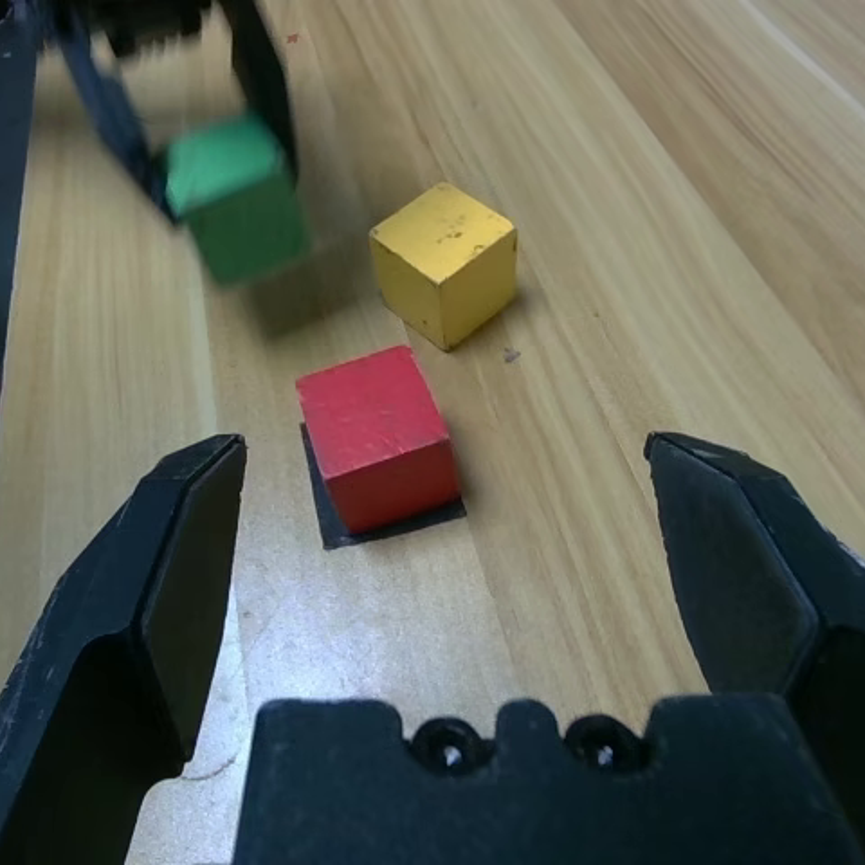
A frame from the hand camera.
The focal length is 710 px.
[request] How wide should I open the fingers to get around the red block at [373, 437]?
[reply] 4.0cm.
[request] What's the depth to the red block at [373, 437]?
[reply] 21.5cm.
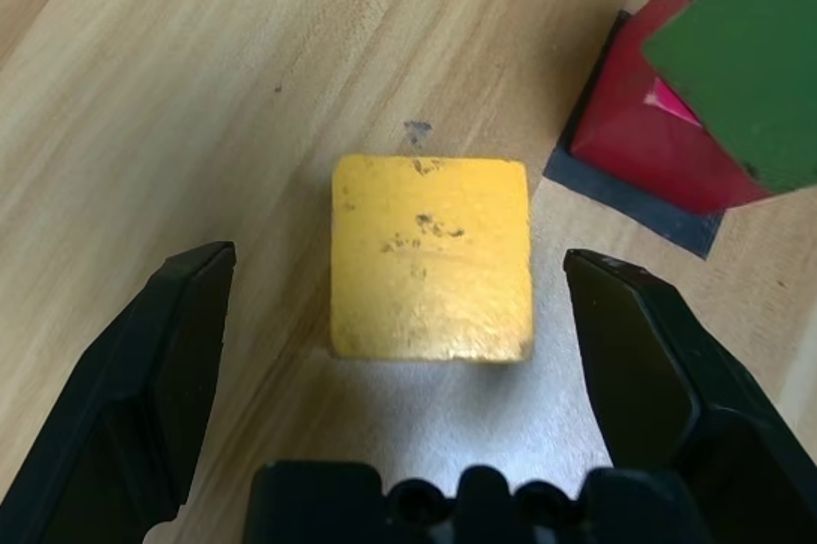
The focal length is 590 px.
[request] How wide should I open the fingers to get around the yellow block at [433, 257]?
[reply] 3.8cm.
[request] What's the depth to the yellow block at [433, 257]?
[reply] 11.2cm.
